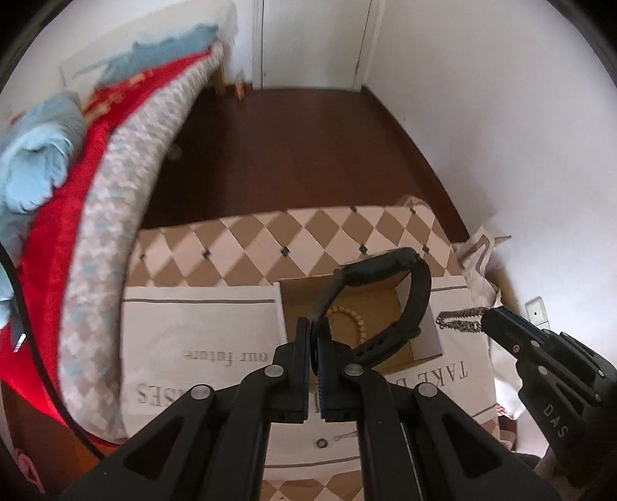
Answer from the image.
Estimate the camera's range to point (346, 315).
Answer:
Point (346, 315) sits about 312 millimetres away.
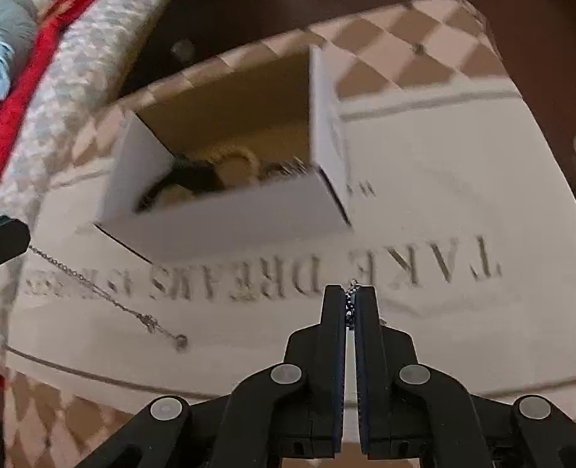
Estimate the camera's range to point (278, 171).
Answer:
Point (278, 171) sits about 310 millimetres away.
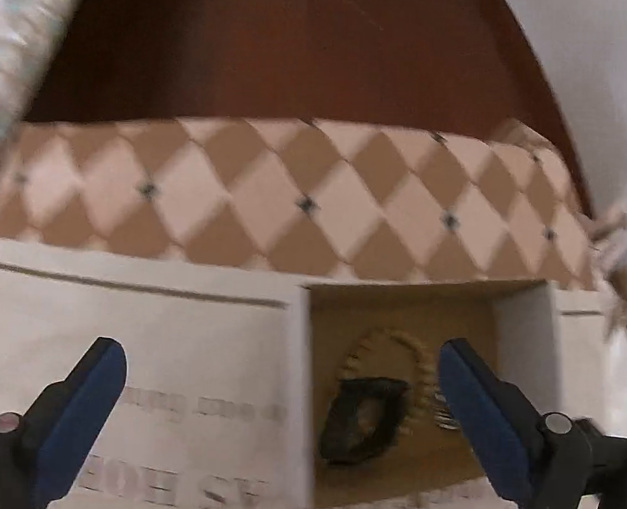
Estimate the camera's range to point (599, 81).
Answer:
Point (599, 81) sits about 763 millimetres away.
